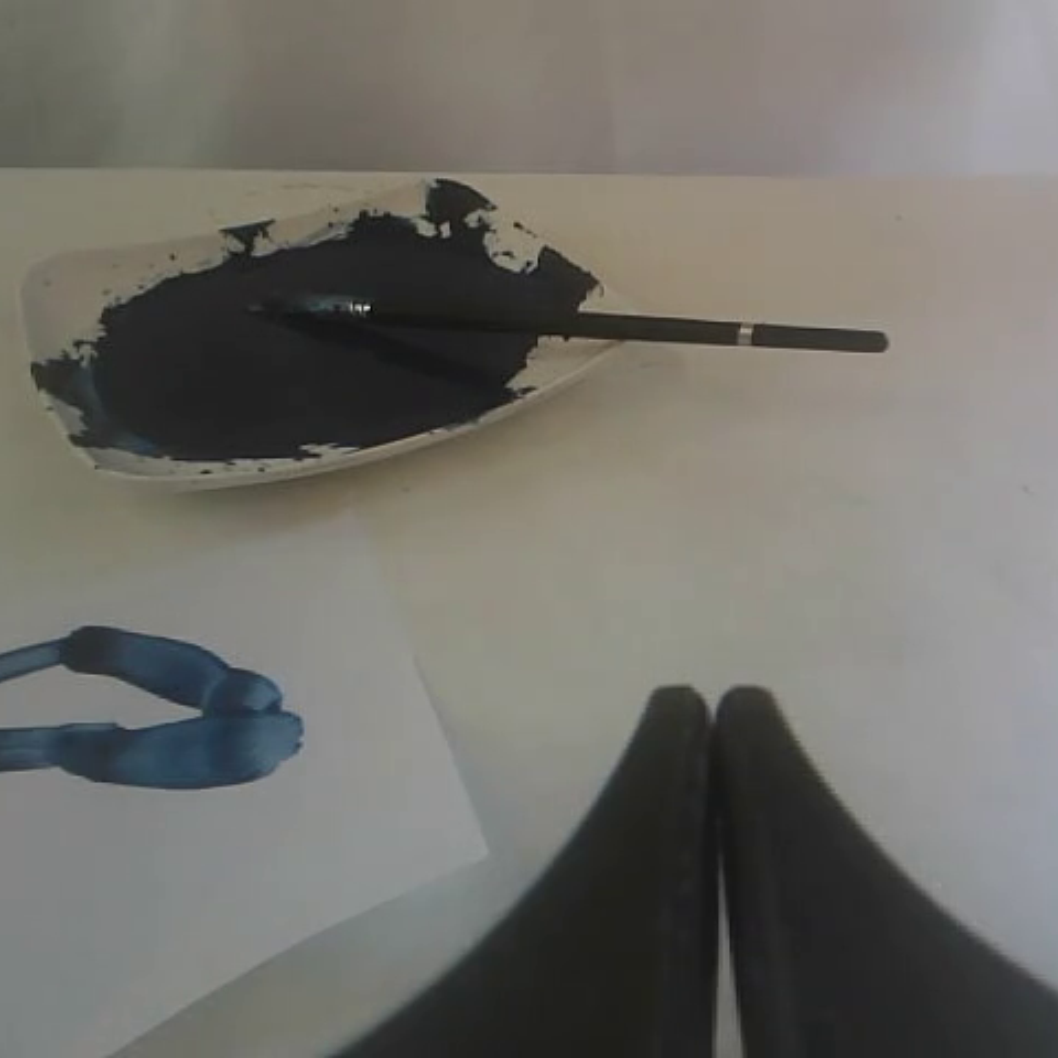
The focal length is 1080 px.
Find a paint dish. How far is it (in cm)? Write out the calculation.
Pixel: (177, 386)
Opposite edges: (42, 394), (597, 280)
Size in the image = sqrt((597 - 42)^2 + (394 - 280)^2) = 567 px
Real size: about 24.8 cm
Distance from the camera = focal length * real size / size in the image = 1080 * 24.8 / 567 = 47.2 cm
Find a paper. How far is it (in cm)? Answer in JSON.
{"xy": [162, 858], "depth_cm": 29.3}
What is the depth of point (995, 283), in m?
0.603
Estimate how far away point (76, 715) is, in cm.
33.4
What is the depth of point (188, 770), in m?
0.318
